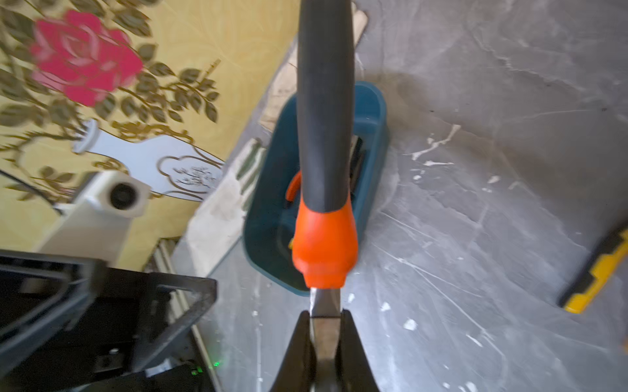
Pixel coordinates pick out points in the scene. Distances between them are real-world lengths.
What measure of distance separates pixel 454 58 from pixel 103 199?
378 mm

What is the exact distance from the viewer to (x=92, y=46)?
32.4cm

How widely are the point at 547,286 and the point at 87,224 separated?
1.184 ft

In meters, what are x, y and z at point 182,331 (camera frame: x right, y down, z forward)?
(-0.093, 0.084, 0.149)

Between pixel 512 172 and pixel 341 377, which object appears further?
pixel 512 172

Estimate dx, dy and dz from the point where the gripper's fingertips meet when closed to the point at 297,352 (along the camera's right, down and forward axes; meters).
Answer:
(-0.008, -0.004, -0.025)

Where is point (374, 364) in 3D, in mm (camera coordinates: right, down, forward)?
(61, 175, 247)

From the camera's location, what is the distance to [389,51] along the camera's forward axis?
1.073ft

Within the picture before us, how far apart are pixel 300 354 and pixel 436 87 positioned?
1.033 feet

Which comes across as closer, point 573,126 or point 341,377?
point 341,377

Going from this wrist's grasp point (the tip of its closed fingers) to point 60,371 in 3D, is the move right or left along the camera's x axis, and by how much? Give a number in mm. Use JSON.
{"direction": "left", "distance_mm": 140}

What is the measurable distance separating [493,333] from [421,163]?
173 mm

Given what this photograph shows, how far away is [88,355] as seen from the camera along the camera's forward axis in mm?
130

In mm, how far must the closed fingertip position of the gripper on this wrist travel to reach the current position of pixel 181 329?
113

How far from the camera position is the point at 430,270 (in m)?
0.24

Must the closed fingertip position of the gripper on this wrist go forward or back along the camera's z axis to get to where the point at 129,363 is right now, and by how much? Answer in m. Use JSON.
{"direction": "forward", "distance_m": 0.052}

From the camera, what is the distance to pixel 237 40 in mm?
423

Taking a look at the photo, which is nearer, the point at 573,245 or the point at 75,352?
the point at 75,352

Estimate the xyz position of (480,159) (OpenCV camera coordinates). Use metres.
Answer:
(0.173, -0.038, 0.239)

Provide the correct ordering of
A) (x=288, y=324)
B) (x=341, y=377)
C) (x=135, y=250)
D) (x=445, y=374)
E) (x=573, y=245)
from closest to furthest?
1. (x=341, y=377)
2. (x=573, y=245)
3. (x=445, y=374)
4. (x=288, y=324)
5. (x=135, y=250)

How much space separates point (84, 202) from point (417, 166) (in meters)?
0.30

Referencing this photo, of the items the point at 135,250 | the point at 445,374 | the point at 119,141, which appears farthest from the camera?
the point at 135,250

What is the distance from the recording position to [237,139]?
1.723ft

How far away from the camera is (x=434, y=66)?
0.945 ft

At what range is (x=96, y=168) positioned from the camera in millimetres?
395

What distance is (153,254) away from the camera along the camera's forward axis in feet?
1.74

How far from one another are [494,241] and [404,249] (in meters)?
0.09
